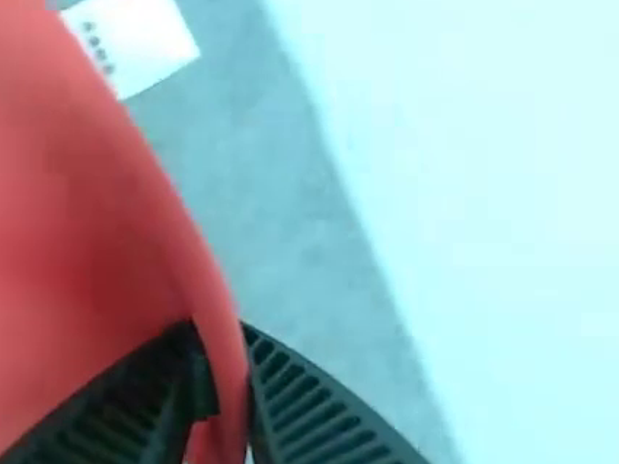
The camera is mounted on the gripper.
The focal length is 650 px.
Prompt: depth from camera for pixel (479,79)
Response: Approx. 13.1 in

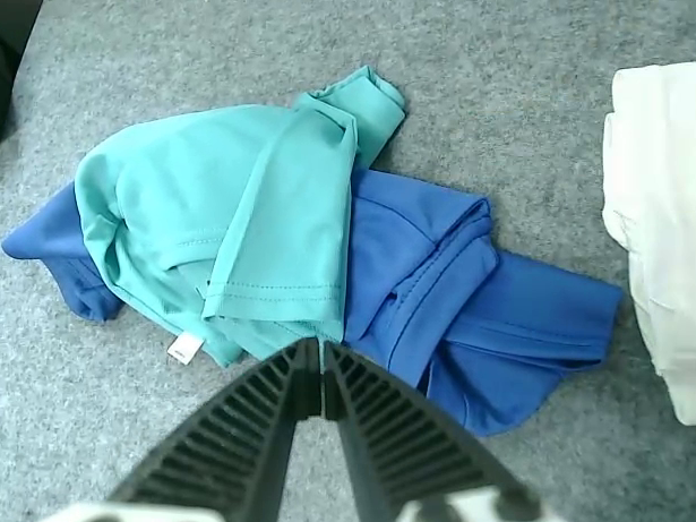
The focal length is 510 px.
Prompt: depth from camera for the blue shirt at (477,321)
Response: Approx. 9.6 in

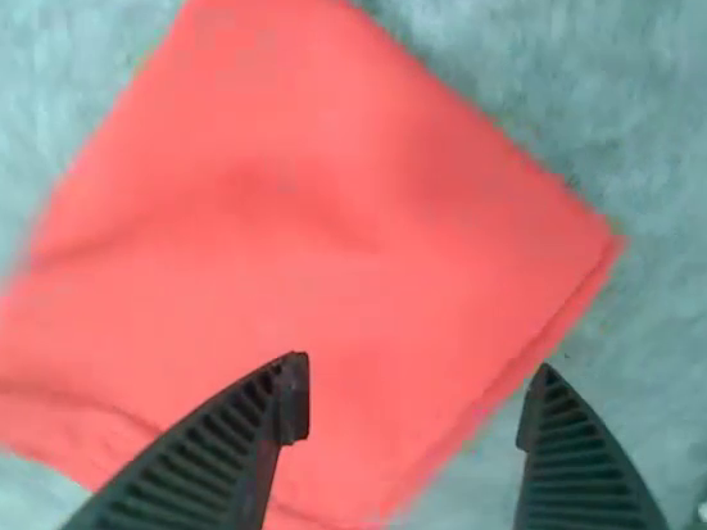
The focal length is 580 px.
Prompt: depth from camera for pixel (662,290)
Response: Approx. 7.8 in

